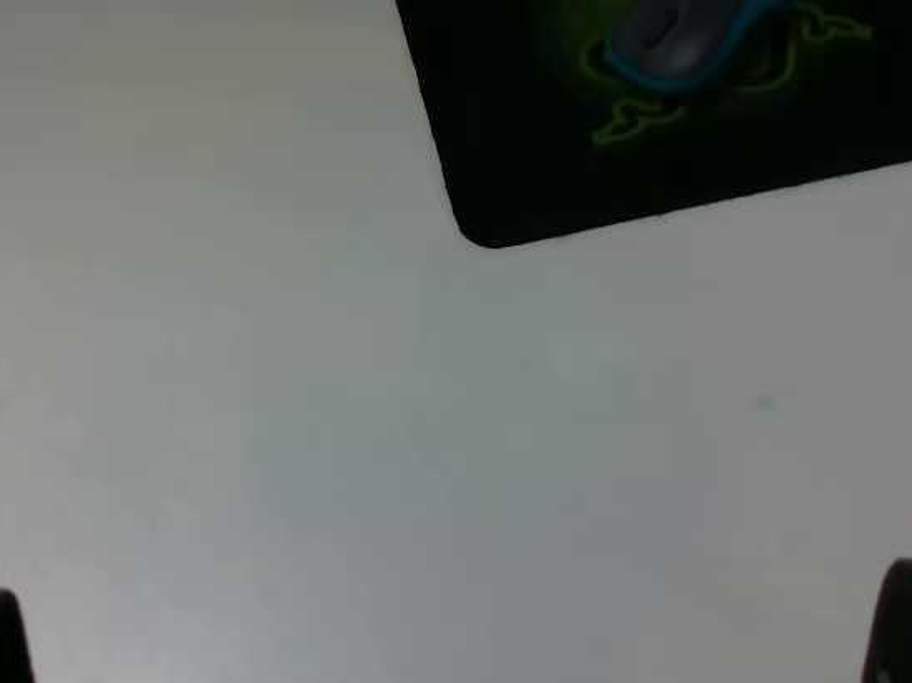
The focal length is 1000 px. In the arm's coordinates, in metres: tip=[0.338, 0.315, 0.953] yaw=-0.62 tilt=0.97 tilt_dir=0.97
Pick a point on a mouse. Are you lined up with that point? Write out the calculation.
Mouse: pixel (667, 45)
Spot straight below the gripper: below the picture
Offset right in the picture ≈ 0.116 m
Offset up in the picture ≈ 0.356 m
Picture right, in the arm's axes = (cos(yaw), sin(yaw)) = (cos(-0.62), sin(-0.62)) = (0.814, -0.581)
Picture up, in the arm's axes = (-sin(yaw), cos(yaw)) = (0.581, 0.814)
Move = offset right × picture right + offset up × picture up = 0.116 × (0.814, -0.581) + 0.356 × (0.581, 0.814) = (0.301, 0.222) m
Goal = tip + move = (0.338, 0.315) + (0.301, 0.222) = (0.639, 0.537) m
Distance to move = √(0.301² + 0.222²) = 0.374 m
Lined up (within 0.02 m)? 0.374 ≥ 0.02, so no
